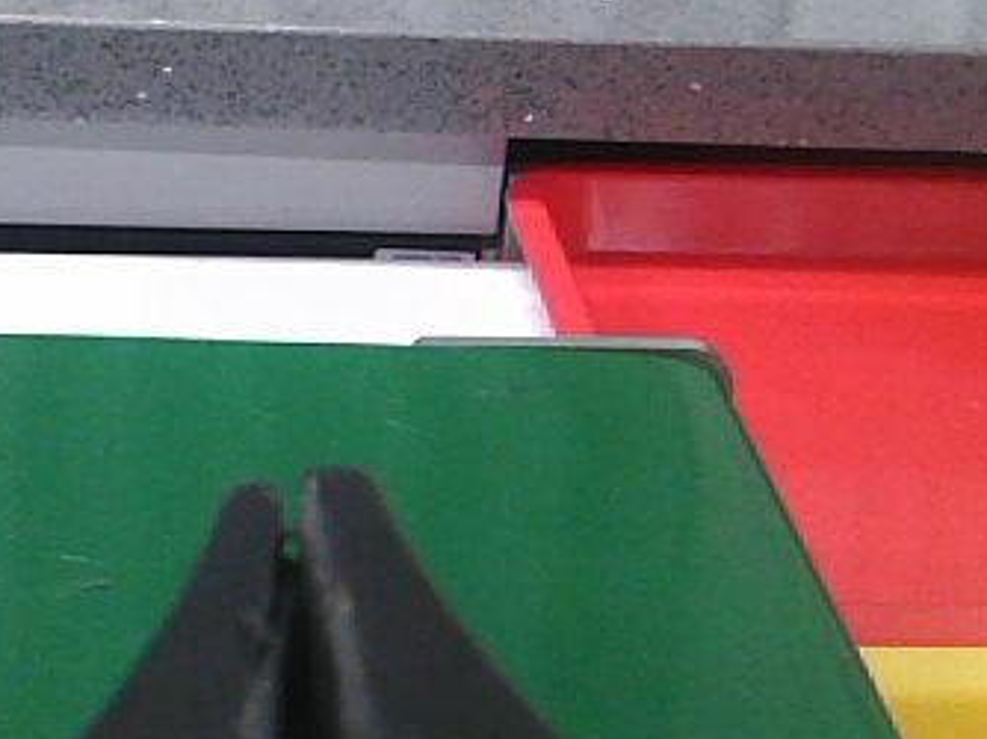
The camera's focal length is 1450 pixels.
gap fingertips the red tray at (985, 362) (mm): 439
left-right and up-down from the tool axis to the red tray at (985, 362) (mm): right by 228 / down by 153
